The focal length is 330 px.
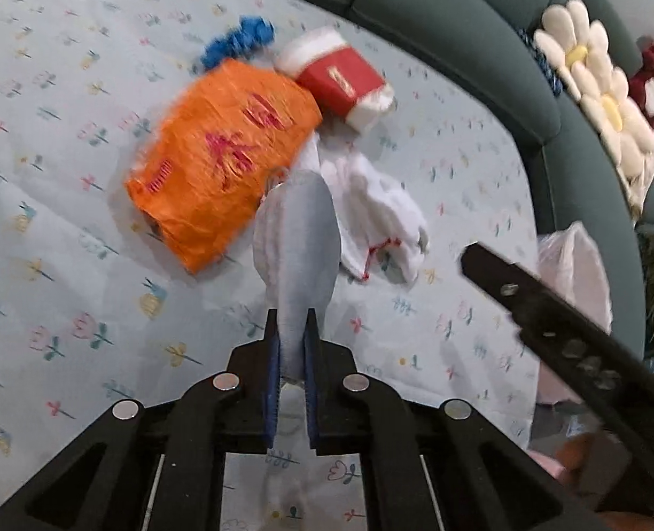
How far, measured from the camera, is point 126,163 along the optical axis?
0.172 meters

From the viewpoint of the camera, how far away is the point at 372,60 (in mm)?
303

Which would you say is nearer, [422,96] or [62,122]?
[62,122]

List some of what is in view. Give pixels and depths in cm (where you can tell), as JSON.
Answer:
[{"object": "blue scrap", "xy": [237, 41], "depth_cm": 21.6}, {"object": "pink-lined trash bin", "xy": [574, 271]}, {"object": "orange bag", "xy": [221, 153], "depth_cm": 16.5}]

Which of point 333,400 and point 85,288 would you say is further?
point 85,288

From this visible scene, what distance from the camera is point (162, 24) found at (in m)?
0.204

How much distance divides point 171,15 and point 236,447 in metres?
0.328

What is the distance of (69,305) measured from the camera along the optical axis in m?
0.140

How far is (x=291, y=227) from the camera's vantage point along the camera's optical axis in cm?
11.4

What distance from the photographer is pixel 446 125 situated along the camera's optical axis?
32.8 cm

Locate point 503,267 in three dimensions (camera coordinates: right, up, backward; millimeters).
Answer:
(81, -3, -136)

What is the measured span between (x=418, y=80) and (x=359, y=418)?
372 millimetres

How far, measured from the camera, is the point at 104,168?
16.5 cm

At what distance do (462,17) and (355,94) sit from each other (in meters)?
0.692

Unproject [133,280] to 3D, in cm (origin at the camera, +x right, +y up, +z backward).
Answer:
(-10.7, -1.0, -16.2)

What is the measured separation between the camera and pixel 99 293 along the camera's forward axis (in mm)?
151

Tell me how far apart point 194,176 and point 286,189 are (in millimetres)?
68

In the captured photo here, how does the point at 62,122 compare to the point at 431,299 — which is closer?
the point at 62,122
